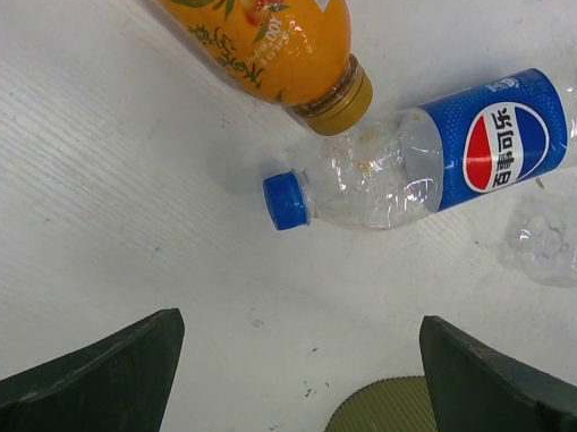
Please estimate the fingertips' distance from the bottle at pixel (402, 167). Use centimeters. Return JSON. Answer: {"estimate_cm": 12.3}
